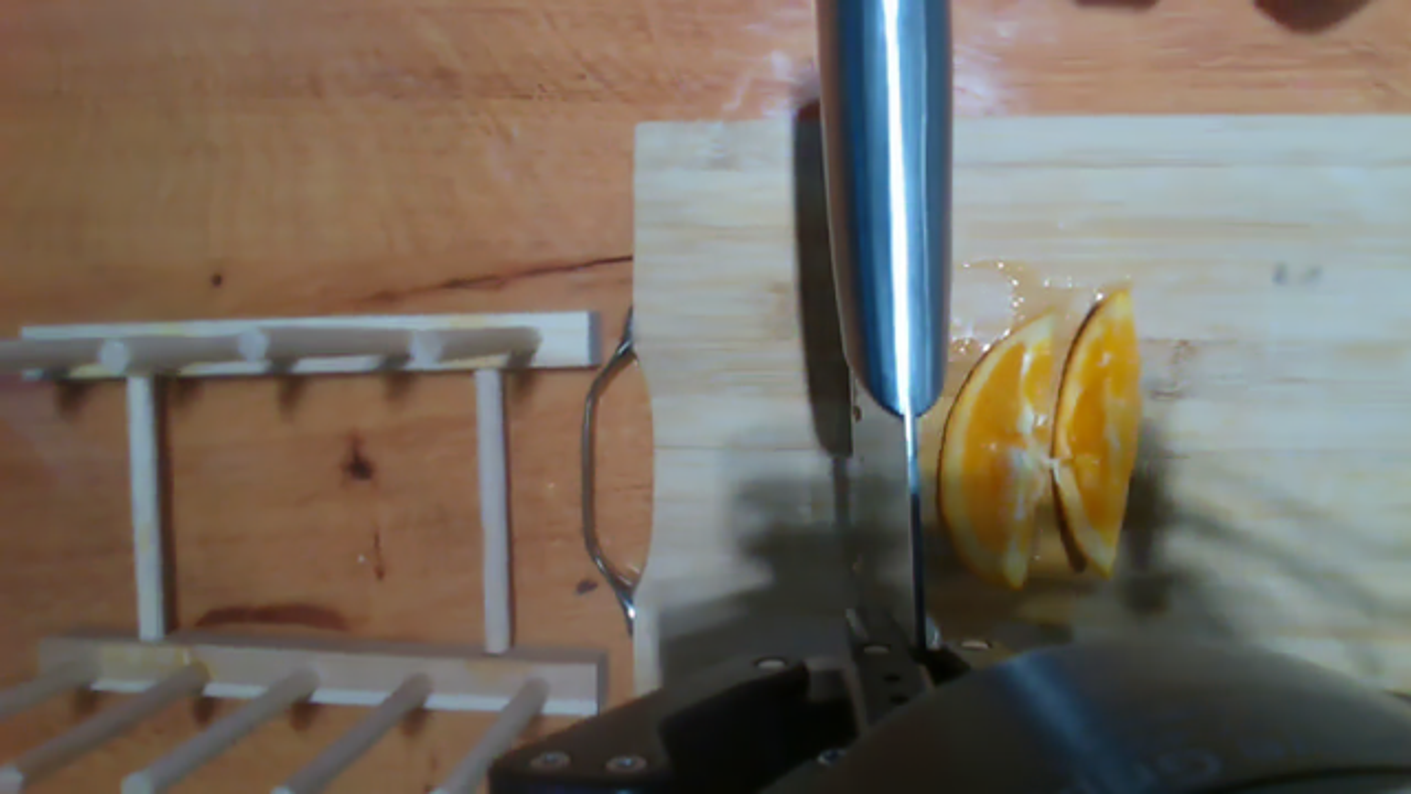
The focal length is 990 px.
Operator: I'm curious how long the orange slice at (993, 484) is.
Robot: 7.6 cm
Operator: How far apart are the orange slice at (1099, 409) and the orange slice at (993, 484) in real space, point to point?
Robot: 3.9 cm
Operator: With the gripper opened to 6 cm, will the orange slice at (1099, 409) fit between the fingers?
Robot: yes
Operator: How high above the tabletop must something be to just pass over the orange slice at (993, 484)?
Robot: 3.9 cm
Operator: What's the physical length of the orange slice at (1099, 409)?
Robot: 8.2 cm
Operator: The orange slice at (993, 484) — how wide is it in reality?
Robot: 3.2 cm
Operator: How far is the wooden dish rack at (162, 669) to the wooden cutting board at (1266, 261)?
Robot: 41.1 cm
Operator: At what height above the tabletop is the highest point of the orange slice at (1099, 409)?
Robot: 4.4 cm
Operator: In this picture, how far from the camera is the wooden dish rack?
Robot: 36.8 cm
